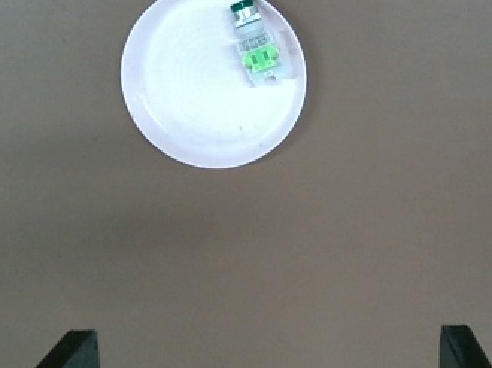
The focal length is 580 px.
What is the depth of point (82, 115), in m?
0.603
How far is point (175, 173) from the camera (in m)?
0.612
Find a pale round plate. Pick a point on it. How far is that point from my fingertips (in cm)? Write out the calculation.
Where the fingertips would meet: at (274, 339), depth ≈ 16.4 cm
Pale round plate: at (194, 103), depth ≈ 59.6 cm
Ahead = object depth - fingertip depth = 59.6 - 16.4 = 43.2 cm
Right of the fingertips ≈ -10.9 cm
Down from the fingertips ≈ -8.0 cm
Total distance = √(ahead² + right² + down²) = √(43.2² + (-10.9)² + (-8.0)²) = 45.3 cm
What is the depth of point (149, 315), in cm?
64.2
